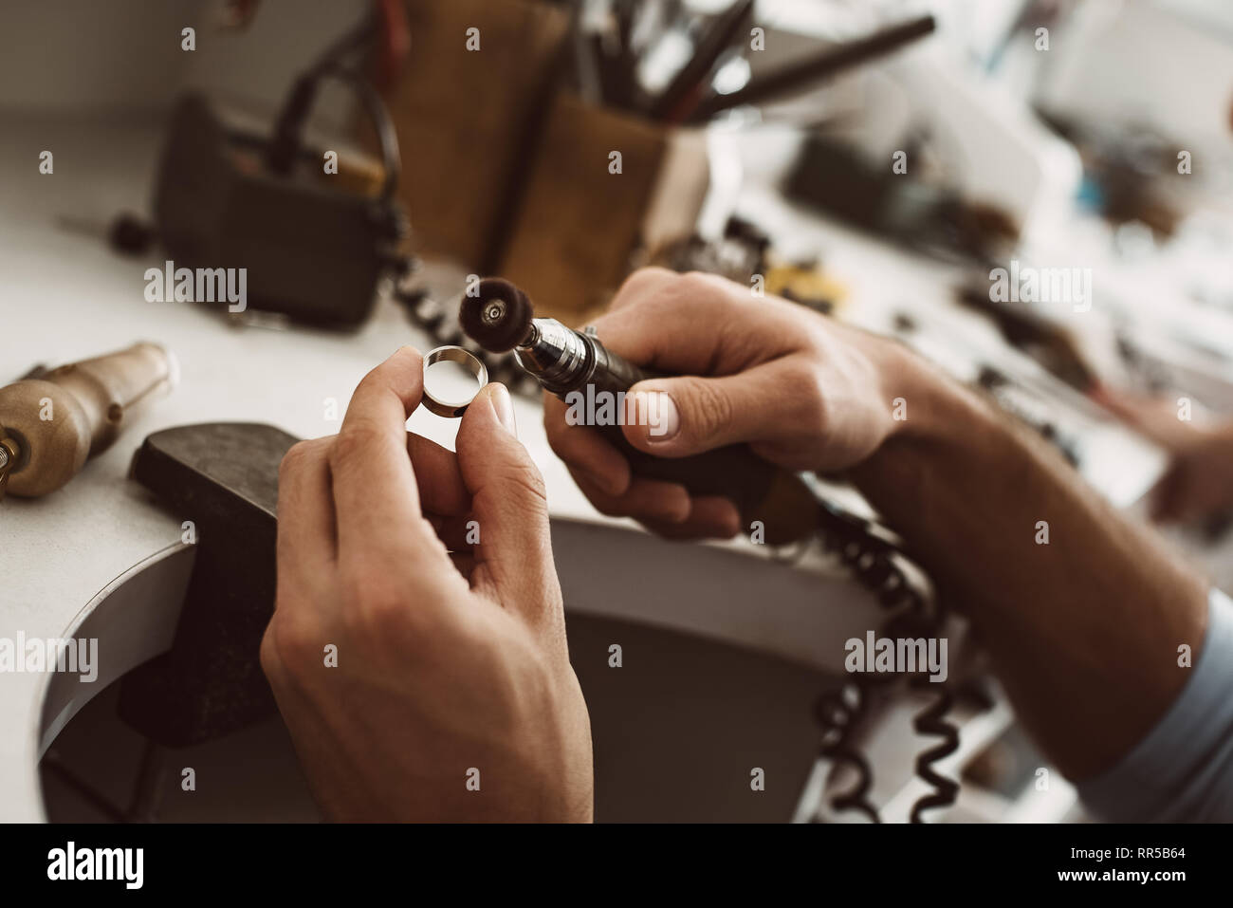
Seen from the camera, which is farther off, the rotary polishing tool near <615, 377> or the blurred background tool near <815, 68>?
the blurred background tool

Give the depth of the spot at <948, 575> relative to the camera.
68.0 cm

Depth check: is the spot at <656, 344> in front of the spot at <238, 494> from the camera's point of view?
no

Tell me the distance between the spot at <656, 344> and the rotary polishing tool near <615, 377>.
5.2 cm

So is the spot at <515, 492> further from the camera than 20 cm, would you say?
yes

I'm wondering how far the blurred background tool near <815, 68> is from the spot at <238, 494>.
46.4 cm

